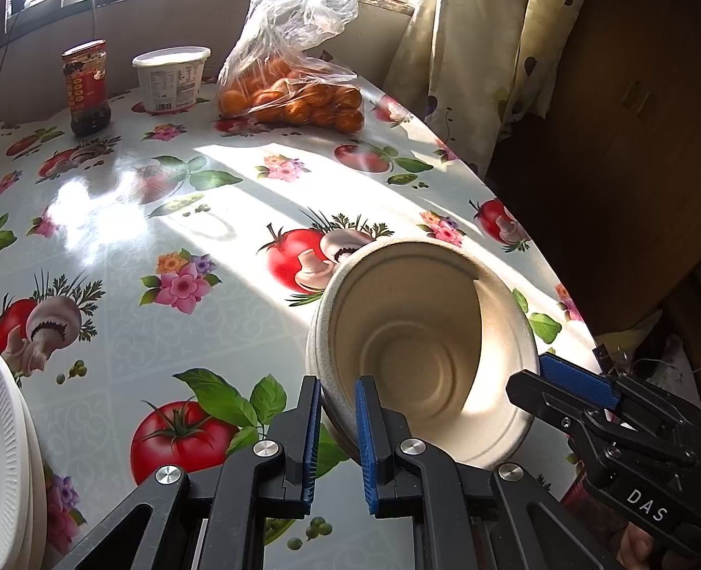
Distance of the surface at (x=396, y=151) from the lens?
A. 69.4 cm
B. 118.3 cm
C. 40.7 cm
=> C.
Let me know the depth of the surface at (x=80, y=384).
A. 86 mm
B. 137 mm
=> B.
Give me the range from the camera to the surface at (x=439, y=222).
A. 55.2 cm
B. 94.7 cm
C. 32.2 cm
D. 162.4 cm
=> C.
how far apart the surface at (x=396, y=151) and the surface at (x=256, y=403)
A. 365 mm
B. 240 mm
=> A.
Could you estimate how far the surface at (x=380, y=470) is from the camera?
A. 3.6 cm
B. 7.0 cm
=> B.
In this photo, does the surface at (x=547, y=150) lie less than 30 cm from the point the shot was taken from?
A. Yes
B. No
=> B.
